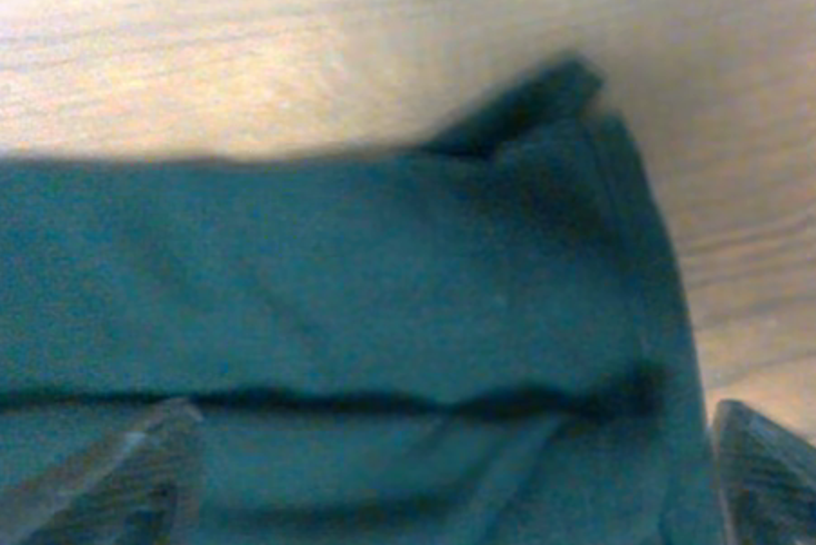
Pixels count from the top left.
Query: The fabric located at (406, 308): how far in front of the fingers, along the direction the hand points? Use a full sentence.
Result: The approach-axis offset between the TCP and the fabric located at (406, 308) is 107 mm.
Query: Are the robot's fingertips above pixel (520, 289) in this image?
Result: No.
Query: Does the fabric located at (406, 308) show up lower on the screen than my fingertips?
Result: No.
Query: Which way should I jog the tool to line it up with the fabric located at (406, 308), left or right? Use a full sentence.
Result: The lateral correction needed for the fabric located at (406, 308) is to the left.
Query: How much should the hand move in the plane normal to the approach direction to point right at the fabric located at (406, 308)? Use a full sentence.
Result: The in-plane displacement from the gripper axis to the fabric located at (406, 308) amounts to 18 mm left and 40 mm down.
